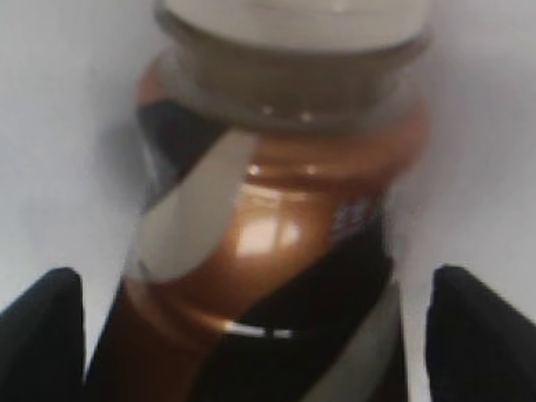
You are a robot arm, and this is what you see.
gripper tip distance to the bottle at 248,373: 1.4 inches
